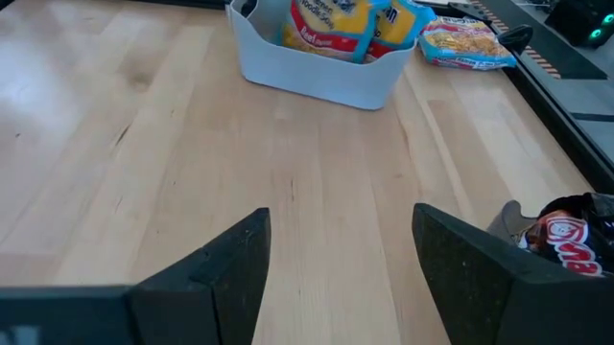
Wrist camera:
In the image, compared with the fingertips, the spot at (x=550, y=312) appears lower.
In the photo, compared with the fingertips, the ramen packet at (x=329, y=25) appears higher.
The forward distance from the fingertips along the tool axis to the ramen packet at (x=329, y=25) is 27.0 cm.
